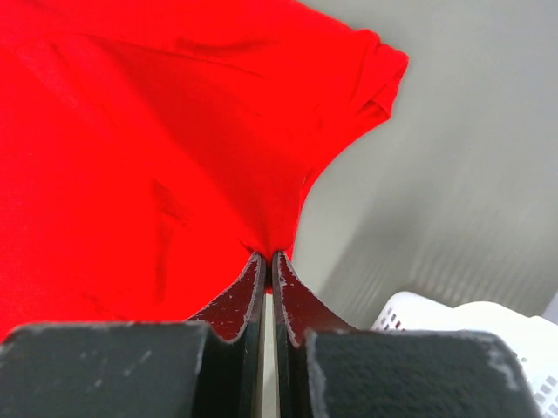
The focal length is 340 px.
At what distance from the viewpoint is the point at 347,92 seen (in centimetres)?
25.0

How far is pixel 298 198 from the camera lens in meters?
0.268

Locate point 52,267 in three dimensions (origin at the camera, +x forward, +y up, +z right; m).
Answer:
(0.264, -0.044, -0.177)

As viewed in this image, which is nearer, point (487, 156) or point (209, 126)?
point (209, 126)

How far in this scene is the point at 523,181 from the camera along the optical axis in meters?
0.299

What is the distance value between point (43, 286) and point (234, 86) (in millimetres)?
215

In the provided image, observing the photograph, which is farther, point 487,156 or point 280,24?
point 487,156

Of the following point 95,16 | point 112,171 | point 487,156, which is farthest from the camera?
point 487,156

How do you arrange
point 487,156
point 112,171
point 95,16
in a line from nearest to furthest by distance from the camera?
point 95,16, point 112,171, point 487,156

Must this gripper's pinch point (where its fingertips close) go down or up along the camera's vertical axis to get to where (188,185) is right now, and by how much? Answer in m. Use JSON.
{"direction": "up", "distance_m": 0.040}

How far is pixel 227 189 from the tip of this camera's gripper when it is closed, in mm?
117

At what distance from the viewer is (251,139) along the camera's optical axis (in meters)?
0.256

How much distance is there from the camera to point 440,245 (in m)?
0.301

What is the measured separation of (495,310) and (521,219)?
5.75 inches

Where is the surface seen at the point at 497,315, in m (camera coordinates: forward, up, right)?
(0.202, -0.062, 0.131)

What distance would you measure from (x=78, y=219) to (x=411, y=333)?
283 millimetres

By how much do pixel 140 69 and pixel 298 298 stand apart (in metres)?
0.215

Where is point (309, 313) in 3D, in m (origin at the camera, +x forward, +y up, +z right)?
(0.081, -0.024, 0.007)

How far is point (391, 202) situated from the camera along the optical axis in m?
0.286

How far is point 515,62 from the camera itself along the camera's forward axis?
0.274 metres

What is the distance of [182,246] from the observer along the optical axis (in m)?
0.273

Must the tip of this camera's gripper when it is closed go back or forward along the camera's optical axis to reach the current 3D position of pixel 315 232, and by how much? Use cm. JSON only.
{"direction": "forward", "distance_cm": 13.5}

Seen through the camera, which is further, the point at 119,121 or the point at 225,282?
the point at 225,282

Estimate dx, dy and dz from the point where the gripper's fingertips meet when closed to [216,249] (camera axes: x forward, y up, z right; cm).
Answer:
(12.5, -1.0, -4.6)

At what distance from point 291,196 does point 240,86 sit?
0.090 m

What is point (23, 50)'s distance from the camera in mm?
227

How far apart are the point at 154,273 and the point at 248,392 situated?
235mm
